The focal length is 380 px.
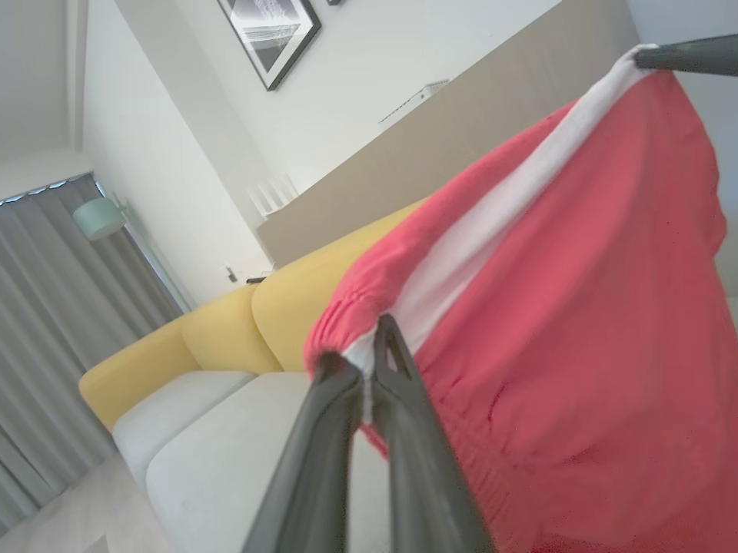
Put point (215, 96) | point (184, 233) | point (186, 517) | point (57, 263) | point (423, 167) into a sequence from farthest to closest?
point (57, 263)
point (184, 233)
point (215, 96)
point (423, 167)
point (186, 517)

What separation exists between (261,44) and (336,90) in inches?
15.36

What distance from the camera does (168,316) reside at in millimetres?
3273

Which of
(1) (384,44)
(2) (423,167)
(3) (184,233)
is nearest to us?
(2) (423,167)

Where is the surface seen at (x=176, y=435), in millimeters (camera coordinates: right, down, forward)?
(-679, 563, 1278)

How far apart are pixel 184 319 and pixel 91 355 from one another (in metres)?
1.11

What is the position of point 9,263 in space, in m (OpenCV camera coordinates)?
(-2.675, -0.104, 2.675)

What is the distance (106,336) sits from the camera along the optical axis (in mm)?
2949

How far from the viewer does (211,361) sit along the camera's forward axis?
2.17m

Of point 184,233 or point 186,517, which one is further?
point 184,233

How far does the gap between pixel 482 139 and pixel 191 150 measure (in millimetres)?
1468

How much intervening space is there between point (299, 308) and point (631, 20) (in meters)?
1.08

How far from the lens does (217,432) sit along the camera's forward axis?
3.453 feet

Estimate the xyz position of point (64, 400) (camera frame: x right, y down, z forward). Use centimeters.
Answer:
(-229.0, 93.1, 268.5)

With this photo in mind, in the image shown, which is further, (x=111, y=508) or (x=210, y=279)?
(x=210, y=279)

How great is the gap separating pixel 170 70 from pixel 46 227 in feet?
6.80

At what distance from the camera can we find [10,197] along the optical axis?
272.7 centimetres

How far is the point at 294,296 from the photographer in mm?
1206

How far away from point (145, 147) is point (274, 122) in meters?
0.94

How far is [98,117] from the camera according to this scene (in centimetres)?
241.5

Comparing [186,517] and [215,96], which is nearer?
[186,517]

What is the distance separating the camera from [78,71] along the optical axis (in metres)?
2.20

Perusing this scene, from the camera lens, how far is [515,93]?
799mm
